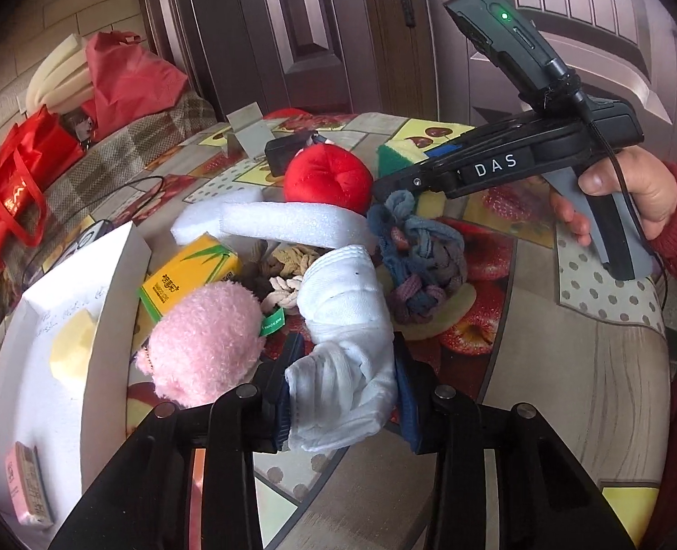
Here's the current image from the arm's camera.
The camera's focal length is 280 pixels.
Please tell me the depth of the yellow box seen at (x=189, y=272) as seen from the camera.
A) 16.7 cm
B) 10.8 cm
A) 16.7 cm
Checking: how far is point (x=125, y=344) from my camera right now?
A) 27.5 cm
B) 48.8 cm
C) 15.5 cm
C) 15.5 cm
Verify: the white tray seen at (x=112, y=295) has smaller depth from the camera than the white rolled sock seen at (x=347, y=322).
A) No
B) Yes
A) No
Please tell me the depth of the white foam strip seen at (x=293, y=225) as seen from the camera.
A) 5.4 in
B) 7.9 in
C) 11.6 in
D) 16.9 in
A) 5.4 in
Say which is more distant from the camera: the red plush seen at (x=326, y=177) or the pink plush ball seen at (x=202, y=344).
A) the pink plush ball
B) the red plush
B) the red plush
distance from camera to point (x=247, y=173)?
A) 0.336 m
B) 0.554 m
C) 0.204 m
A) 0.336 m
